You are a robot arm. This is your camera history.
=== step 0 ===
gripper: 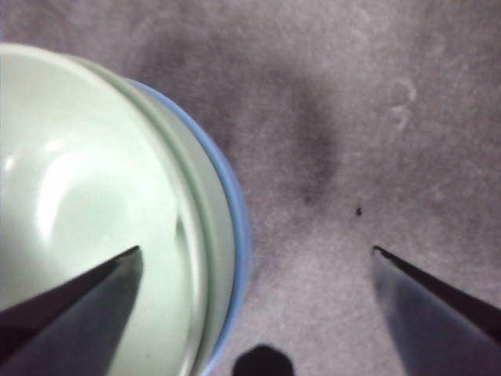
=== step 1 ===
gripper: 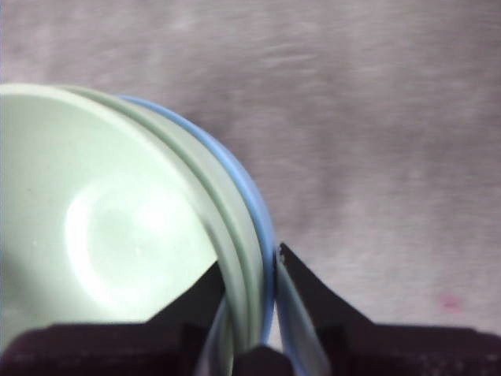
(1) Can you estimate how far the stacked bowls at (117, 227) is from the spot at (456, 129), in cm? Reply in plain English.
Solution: As the crow flies, the spot at (456, 129) to the stacked bowls at (117, 227) is 17.7 centimetres.
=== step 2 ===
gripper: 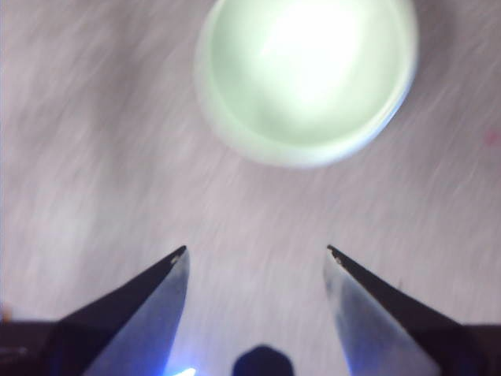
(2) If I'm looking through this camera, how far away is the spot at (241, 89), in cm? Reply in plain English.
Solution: Relative to the camera, the spot at (241, 89) sits at a depth of 27.4 centimetres.
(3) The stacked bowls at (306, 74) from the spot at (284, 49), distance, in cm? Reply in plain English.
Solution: The Euclidean distance from the stacked bowls at (306, 74) to the spot at (284, 49) measures 3.0 centimetres.
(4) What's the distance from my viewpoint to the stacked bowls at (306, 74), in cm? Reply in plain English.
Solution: The distance between the camera and the stacked bowls at (306, 74) comes out to 30.6 centimetres.
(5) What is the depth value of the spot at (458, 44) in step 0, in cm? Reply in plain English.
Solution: Along the camera's viewing axis, the spot at (458, 44) in step 0 is 14.6 centimetres out.
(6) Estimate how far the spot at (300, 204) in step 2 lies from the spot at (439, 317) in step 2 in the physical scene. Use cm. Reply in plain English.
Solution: distance from the spot at (439, 317) in step 2 to the spot at (300, 204) in step 2 is roughly 22.7 centimetres
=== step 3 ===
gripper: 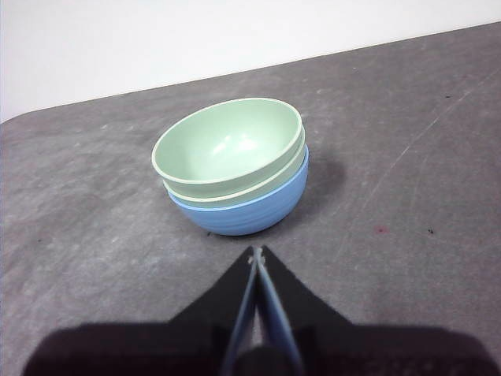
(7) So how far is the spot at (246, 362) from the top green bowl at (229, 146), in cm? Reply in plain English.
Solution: Measured point to point, the spot at (246, 362) and the top green bowl at (229, 146) are 30.1 centimetres apart.
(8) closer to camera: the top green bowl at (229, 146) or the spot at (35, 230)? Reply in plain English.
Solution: Depth-wise, of the top green bowl at (229, 146) and the spot at (35, 230), the nearer is the top green bowl at (229, 146).
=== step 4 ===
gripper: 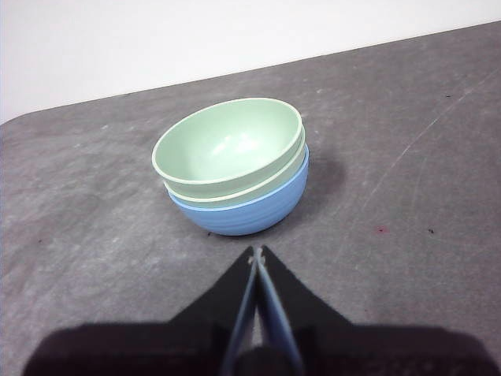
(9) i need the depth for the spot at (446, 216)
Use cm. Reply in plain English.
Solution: The estimated depth of the spot at (446, 216) from the camera is 28.4 centimetres.
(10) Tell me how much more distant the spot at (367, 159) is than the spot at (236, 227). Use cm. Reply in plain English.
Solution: The spot at (367, 159) is more remote from the camera than the spot at (236, 227) by 8.1 centimetres.
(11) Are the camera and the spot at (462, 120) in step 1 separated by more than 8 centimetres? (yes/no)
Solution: Yes.
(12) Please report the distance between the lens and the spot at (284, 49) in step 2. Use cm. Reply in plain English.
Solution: Relative to the camera, the spot at (284, 49) in step 2 sits at a depth of 29.0 centimetres.
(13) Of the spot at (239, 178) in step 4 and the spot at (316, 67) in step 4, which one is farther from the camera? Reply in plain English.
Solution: In terms of distance to the camera, between the spot at (316, 67) in step 4 and the spot at (239, 178) in step 4 the larger belongs to the spot at (316, 67) in step 4.
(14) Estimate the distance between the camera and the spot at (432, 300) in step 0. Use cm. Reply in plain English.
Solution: Looking through the camera, the spot at (432, 300) in step 0 is about 9.4 centimetres away.
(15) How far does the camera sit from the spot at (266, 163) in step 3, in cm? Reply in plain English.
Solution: Seen from the camera, the spot at (266, 163) in step 3 lies at a depth of 26.7 centimetres.
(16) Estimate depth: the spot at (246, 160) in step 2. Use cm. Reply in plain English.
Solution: The spot at (246, 160) in step 2 has a depth from the camera of 33.4 centimetres.
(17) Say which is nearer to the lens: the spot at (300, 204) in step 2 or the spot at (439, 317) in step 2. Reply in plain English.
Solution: Of the spot at (300, 204) in step 2 and the spot at (439, 317) in step 2, the camera is closer to the spot at (439, 317) in step 2.
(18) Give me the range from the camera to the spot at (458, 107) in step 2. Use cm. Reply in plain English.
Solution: The distance between the lens and the spot at (458, 107) in step 2 is 26.2 centimetres.
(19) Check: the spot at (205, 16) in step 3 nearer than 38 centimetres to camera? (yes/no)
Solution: No.
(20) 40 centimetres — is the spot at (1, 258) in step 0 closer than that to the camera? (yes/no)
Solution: Yes.
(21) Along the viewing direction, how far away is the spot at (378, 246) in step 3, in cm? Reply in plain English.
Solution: Along the camera's viewing axis, the spot at (378, 246) in step 3 is 27.8 centimetres out.
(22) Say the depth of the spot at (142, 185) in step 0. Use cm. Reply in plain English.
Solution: The spot at (142, 185) in step 0 is at a depth of 16.5 centimetres.
